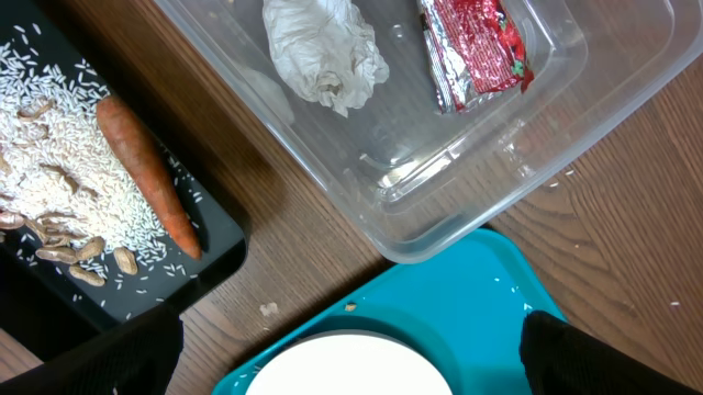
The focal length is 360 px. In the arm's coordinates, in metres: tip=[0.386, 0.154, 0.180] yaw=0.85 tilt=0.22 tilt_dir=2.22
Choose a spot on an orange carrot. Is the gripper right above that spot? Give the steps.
Orange carrot: pixel (127, 136)
Spot straight below the gripper: (341, 187)
Offset right in the picture ≈ -0.140 m
Offset up in the picture ≈ 0.040 m
Picture right, in the arm's axes = (cos(yaw), sin(yaw)) = (cos(0.85), sin(0.85)) = (0.660, 0.751)
Picture up, in the arm's axes = (-sin(yaw), cos(yaw)) = (-0.751, 0.660)
Move = offset right × picture right + offset up × picture up = -0.140 × (0.660, 0.751) + 0.040 × (-0.751, 0.660) = (-0.122, -0.079) m
Target = tip + move = (0.386, 0.154) + (-0.122, -0.079) = (0.264, 0.075) m
Distance to move = √((-0.122)² + (-0.079)²) = 0.145 m
Lined up (within 0.02 m)? 0.145 ≥ 0.02, so no
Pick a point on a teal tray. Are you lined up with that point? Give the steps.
Teal tray: pixel (450, 303)
Spot straight below the gripper: (341, 187)
Offset right in the picture ≈ 0.092 m
Offset up in the picture ≈ -0.102 m
Picture right, in the arm's axes = (cos(yaw), sin(yaw)) = (cos(0.85), sin(0.85)) = (0.660, 0.751)
Picture up, in the arm's axes = (-sin(yaw), cos(yaw)) = (-0.751, 0.660)
Move = offset right × picture right + offset up × picture up = 0.092 × (0.660, 0.751) + (-0.102) × (-0.751, 0.660) = (0.137, 0.002) m
Target = tip + move = (0.386, 0.154) + (0.137, 0.002) = (0.523, 0.156) m
Distance to move = √(0.137² + 0.002²) = 0.137 m
Lined up (within 0.02 m)? 0.137 ≥ 0.02, so no
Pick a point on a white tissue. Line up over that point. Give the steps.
White tissue: pixel (331, 65)
Spot straight below the gripper: (341, 187)
Offset right in the picture ≈ -0.007 m
Offset up in the picture ≈ 0.082 m
Picture right, in the arm's axes = (cos(yaw), sin(yaw)) = (cos(0.85), sin(0.85)) = (0.660, 0.751)
Picture up, in the arm's axes = (-sin(yaw), cos(yaw)) = (-0.751, 0.660)
Move = offset right × picture right + offset up × picture up = -0.007 × (0.660, 0.751) + 0.082 × (-0.751, 0.660) = (-0.066, 0.049) m
Target = tip + move = (0.386, 0.154) + (-0.066, 0.049) = (0.320, 0.203) m
Distance to move = √((-0.066)² + 0.049²) = 0.082 m
Already lined up (within 0.02 m)? 0.082 ≥ 0.02, so no
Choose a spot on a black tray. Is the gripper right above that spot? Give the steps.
Black tray: pixel (55, 316)
Spot straight below the gripper: (341, 187)
Offset right in the picture ≈ -0.228 m
Offset up in the picture ≈ -0.104 m
Picture right, in the arm's axes = (cos(yaw), sin(yaw)) = (cos(0.85), sin(0.85)) = (0.660, 0.751)
Picture up, in the arm's axes = (-sin(yaw), cos(yaw)) = (-0.751, 0.660)
Move = offset right × picture right + offset up × picture up = -0.228 × (0.660, 0.751) + (-0.104) × (-0.751, 0.660) = (-0.072, -0.240) m
Target = tip + move = (0.386, 0.154) + (-0.072, -0.240) = (0.314, -0.086) m
Distance to move = √((-0.072)² + (-0.240)²) = 0.251 m
Lined up (within 0.02 m)? 0.251 ≥ 0.02, so no
